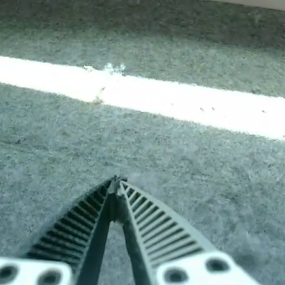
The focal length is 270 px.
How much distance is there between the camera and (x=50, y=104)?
29.5 centimetres

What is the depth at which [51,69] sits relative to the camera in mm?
321

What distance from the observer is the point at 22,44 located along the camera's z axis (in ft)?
1.109

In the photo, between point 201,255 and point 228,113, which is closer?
point 201,255

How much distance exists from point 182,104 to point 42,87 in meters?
0.163

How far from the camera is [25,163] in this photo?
25.7cm

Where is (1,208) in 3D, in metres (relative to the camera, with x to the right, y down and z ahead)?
(-0.125, 0.058, 0.235)

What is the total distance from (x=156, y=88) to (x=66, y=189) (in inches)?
6.14

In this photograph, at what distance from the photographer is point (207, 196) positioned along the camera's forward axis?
257 millimetres

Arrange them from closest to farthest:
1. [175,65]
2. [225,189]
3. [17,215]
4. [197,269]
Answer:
[197,269]
[17,215]
[225,189]
[175,65]

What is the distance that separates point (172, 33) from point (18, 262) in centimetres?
35.9

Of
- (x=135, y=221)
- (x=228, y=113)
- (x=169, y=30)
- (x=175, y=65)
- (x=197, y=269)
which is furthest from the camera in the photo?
(x=169, y=30)

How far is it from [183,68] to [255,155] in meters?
0.136

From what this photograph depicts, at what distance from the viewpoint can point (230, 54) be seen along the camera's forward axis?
358mm

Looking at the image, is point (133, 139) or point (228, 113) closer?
point (133, 139)

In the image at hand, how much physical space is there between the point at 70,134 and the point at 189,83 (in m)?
0.154

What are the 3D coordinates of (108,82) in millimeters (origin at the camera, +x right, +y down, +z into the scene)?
(-41, -72, 318)

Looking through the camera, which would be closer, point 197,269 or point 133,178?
point 197,269

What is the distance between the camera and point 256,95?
0.326 metres

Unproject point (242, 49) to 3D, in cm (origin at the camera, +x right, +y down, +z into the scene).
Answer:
(13.4, -12.4, 36.5)

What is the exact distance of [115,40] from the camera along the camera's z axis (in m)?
0.355

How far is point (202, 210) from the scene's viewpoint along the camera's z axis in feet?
0.820

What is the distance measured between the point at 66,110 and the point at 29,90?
0.051m
